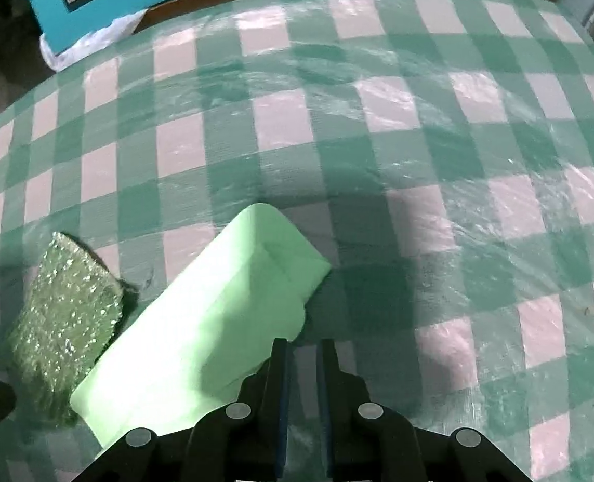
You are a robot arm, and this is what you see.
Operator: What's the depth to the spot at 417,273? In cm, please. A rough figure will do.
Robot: 15 cm, roughly.
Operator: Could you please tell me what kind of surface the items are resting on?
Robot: A table with a checked, plastic-looking cover
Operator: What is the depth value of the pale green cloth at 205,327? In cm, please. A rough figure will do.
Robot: The pale green cloth at 205,327 sits about 13 cm away.
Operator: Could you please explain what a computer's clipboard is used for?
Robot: It temporarily holds copied or cut content so that it can be pasted elsewhere.
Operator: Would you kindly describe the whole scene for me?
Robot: A folded, pale green cloth lies beside a darker green, shiny textured pad on a green and whitish checked covering. A black two-jawed gripper reaches in from the bottom edge. Part of a teal object and something white can be seen in the top left corner.
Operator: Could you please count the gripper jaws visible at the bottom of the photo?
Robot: Two jaws
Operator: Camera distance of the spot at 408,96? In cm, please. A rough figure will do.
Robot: It's roughly 17 cm from the lens.
